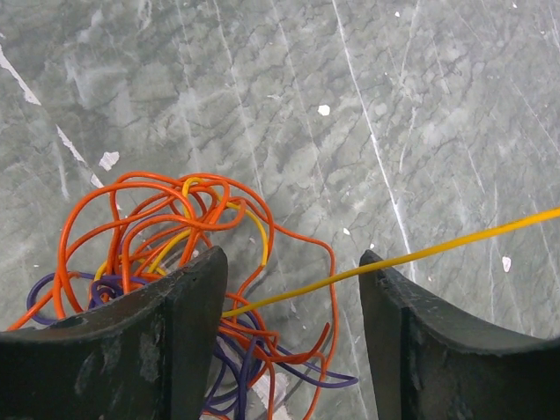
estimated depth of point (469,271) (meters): 0.230
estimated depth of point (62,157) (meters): 0.160
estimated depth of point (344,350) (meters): 0.189
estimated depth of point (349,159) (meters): 0.211
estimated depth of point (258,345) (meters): 0.174
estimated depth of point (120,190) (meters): 0.166
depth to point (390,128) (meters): 0.227
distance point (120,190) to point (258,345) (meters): 0.091
